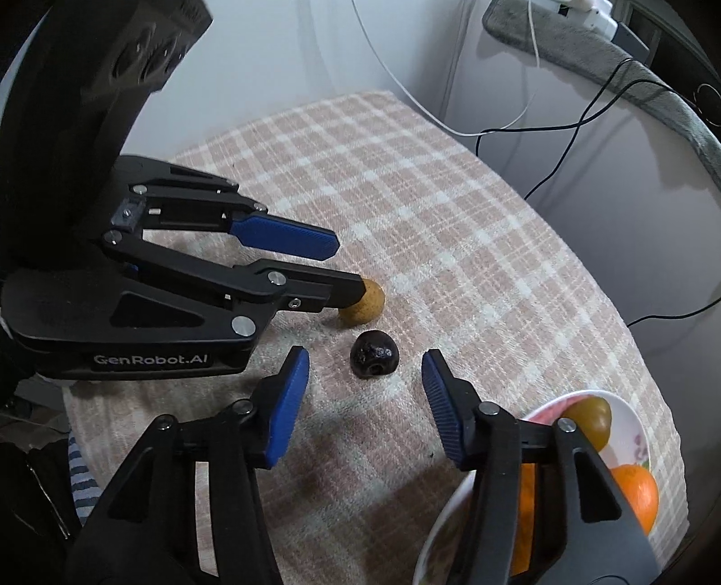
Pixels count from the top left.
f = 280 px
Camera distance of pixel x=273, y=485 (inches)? Its depth is about 4.4 inches.
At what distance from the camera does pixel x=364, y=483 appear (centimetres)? About 11.7 centimetres.
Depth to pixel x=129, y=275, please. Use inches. It's about 2.6 inches away.
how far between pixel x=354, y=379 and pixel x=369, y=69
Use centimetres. roughly 37.2 centimetres
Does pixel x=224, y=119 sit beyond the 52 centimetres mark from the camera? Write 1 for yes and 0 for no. 0
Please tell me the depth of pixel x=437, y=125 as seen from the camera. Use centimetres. It's about 43.8 centimetres away.
